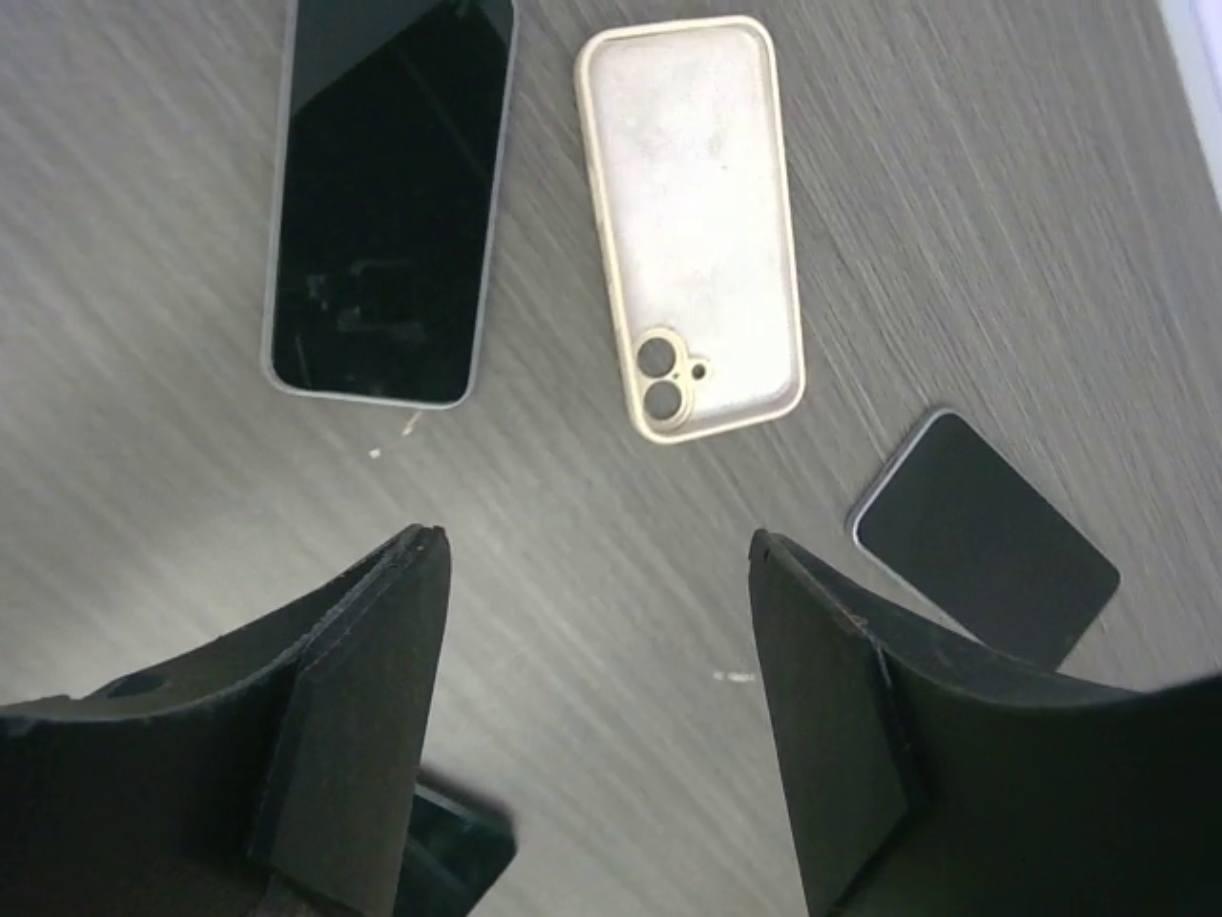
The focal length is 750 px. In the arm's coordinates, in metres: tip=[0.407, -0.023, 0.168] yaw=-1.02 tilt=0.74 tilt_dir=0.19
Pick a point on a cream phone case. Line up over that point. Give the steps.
Cream phone case: at (680, 104)
Where the gripper would land: (481, 436)
Gap right in the picture ~ 0.079 m
Gap up in the picture ~ 0.125 m
Picture right, in the arm's axes = (cos(yaw), sin(yaw)) = (cos(-1.02), sin(-1.02)) = (0.523, -0.852)
Picture up, in the arm's axes = (-sin(yaw), cos(yaw)) = (0.852, 0.523)
Move = gap right * picture right + gap up * picture up = 0.079 * (0.523, -0.852) + 0.125 * (0.852, 0.523) = (0.148, -0.002) m
New position = tip + move = (0.407, -0.023) + (0.148, -0.002) = (0.555, -0.025) m
Length of the move = sqrt(0.148**2 + (-0.002)**2) = 0.148 m
Lined up to begin with (within 0.02 m)? 0.148 >= 0.02, so no
